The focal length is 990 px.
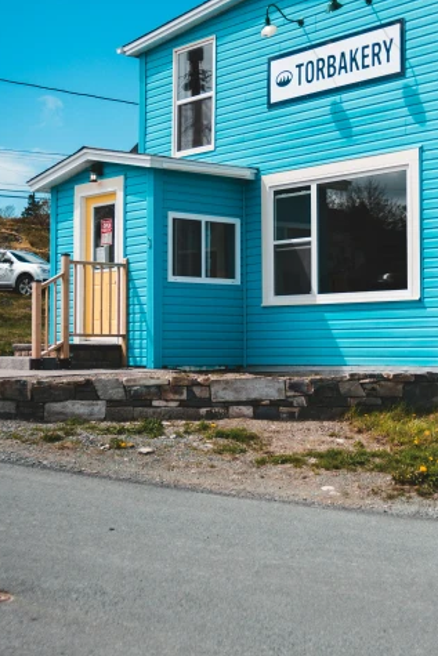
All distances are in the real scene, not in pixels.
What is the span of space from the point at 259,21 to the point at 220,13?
98cm

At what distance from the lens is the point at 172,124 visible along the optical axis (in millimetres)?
17369

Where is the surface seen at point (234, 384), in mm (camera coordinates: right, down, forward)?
(183, 684, 12084)

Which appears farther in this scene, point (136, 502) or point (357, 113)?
point (357, 113)

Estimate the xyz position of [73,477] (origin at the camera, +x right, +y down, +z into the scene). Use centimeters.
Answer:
(-125, 128, 860)

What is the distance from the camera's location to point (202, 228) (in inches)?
604

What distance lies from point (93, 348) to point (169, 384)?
322cm

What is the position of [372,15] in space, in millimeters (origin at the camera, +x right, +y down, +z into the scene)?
(2209, -4496, 14188)

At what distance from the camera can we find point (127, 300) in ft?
49.1

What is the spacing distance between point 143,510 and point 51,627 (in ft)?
9.05

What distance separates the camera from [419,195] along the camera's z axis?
44.0ft

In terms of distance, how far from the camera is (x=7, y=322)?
24.4 m

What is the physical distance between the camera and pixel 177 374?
39.9 feet

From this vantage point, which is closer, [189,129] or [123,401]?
[123,401]

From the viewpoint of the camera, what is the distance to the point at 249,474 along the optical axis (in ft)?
30.6

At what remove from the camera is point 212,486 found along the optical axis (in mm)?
8667

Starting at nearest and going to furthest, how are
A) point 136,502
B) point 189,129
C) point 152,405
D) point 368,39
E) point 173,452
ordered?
1. point 136,502
2. point 173,452
3. point 152,405
4. point 368,39
5. point 189,129

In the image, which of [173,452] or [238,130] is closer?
[173,452]

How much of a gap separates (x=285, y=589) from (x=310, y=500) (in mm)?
2910

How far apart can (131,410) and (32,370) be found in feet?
8.35

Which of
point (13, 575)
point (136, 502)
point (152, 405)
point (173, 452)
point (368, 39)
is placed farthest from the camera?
point (368, 39)

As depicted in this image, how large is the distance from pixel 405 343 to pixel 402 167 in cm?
242

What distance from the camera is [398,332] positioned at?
13659mm
